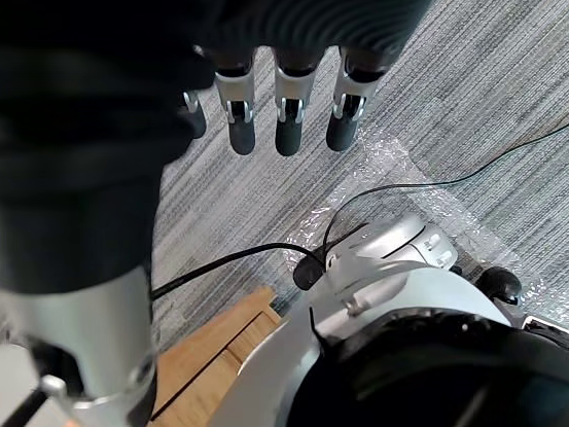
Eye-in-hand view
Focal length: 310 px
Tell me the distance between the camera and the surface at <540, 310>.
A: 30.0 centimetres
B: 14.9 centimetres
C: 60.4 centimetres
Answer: C
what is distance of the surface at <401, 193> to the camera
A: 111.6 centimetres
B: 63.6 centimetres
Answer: B
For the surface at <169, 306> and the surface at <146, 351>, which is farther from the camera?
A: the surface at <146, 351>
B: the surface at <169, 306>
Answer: B
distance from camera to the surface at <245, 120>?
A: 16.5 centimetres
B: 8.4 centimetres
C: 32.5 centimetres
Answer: A
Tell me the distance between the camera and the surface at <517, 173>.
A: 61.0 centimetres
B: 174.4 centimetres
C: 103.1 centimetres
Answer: A
